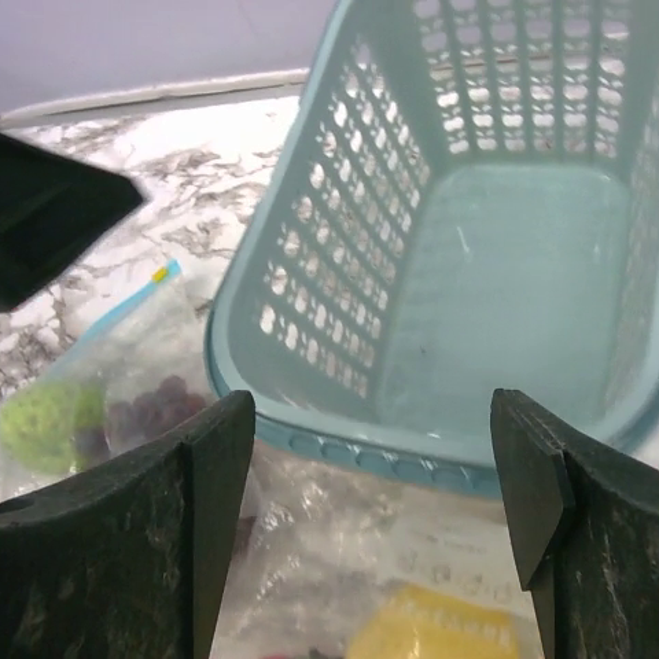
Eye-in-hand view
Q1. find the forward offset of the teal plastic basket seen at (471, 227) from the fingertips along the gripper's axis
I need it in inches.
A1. 10.1 inches

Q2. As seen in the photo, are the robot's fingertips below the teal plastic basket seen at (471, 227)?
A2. yes

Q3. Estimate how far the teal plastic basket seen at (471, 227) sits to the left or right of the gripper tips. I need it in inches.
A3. 2.8 inches to the right

